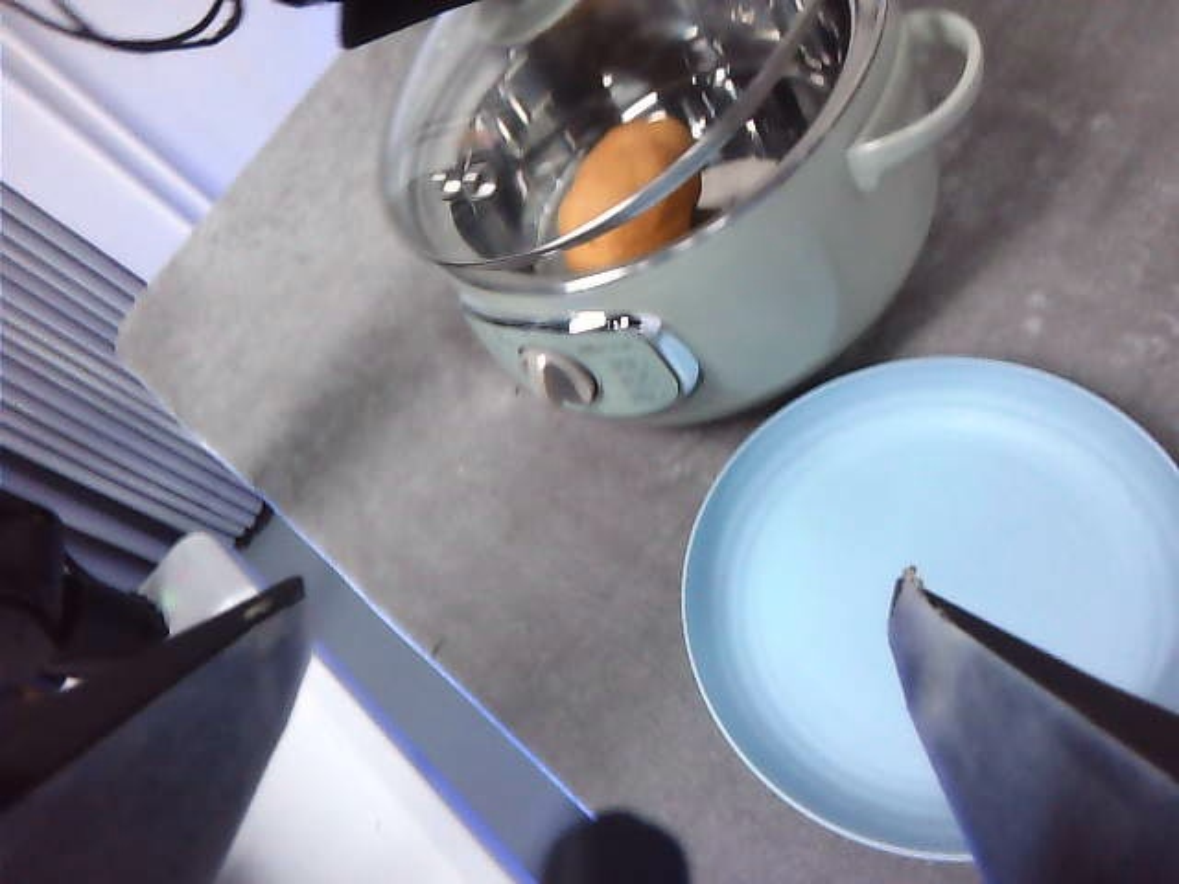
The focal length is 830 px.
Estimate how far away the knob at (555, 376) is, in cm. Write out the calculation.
True span ≈ 3.8 cm
Edges: (521, 360), (596, 397)
Span in the image = √((596 - 521)² + (397 - 360)²) = 84 px
Depth = focal length × true span / span in the image = 830 × 3.8 / 84 = 37.5 cm
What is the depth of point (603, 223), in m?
0.351
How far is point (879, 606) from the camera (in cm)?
35.3
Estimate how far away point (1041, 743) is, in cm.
9.6
